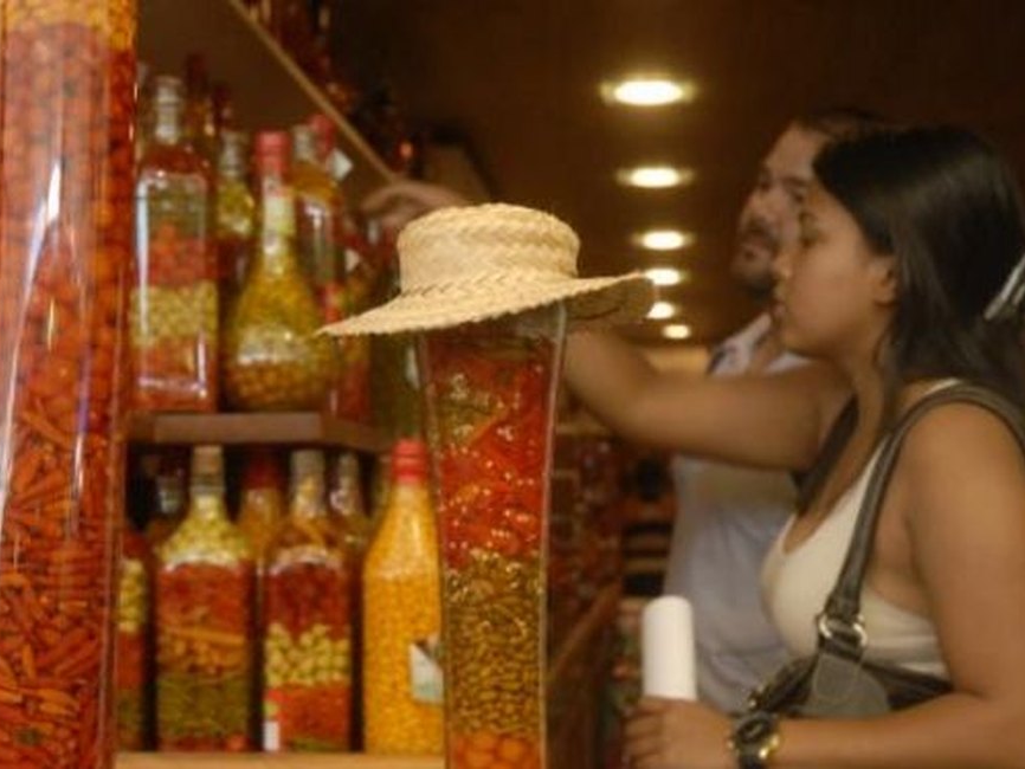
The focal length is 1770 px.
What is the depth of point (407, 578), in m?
1.733
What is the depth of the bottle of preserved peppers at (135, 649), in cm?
170.3
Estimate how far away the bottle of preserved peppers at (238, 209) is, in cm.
188.4
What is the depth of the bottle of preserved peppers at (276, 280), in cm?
182.9
